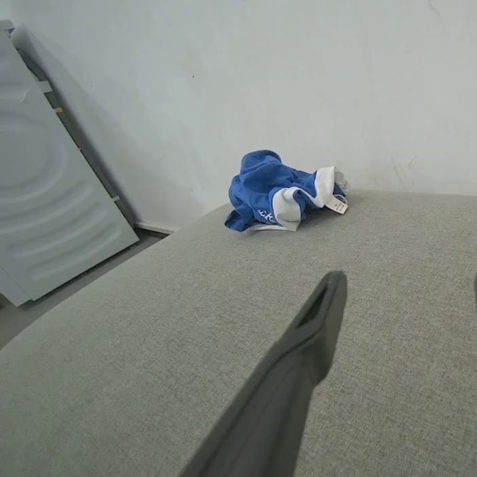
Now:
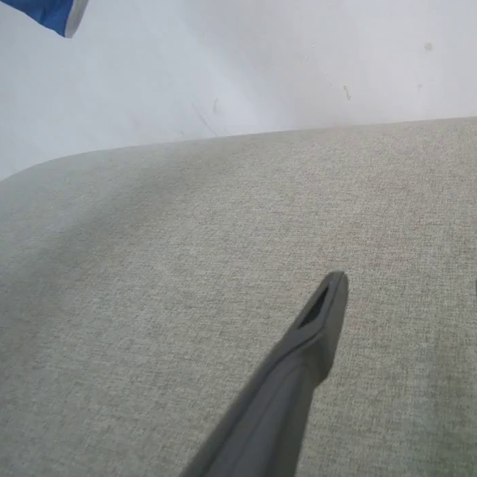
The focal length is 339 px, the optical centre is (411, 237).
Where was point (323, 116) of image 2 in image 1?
out of view
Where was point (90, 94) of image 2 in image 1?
[312, 140]
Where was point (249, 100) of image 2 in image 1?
[442, 161]
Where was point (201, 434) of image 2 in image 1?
out of view
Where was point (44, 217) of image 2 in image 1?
[307, 247]
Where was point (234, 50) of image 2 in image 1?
[443, 121]
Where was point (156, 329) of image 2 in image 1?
[453, 383]
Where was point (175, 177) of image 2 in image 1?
[412, 232]
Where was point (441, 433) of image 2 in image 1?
out of view
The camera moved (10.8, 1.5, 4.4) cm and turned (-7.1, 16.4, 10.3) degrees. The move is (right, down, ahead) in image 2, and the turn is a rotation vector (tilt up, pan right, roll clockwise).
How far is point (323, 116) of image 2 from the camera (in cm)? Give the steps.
Same point in image 1: out of view, so can't triangulate
Depth ≈ 52.0 cm
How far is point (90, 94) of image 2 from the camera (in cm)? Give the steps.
Same point in image 1: (312, 140)
Lens distortion: too large to triangulate
Depth ≈ 56.2 cm
